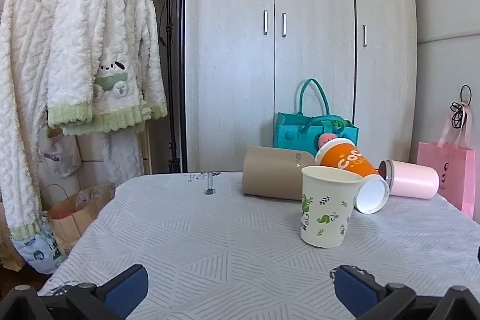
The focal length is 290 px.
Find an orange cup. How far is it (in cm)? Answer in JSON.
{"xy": [339, 152], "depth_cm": 46.1}
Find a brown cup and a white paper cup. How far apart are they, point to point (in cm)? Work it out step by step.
Brown cup: pixel (272, 172), depth: about 42.1 cm
White paper cup: pixel (328, 189), depth: about 29.3 cm
Offset in the image plane: about 5.3 cm
Depth offset = 42.1 - 29.3 = 12.8 cm
Distance = sqrt(offset in the image plane^2 + depth offset^2) = sqrt(5.3^2 + 12.8^2) = 13.9 cm
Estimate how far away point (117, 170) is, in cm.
109.1
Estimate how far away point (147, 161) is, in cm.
125.5
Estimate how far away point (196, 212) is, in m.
0.40
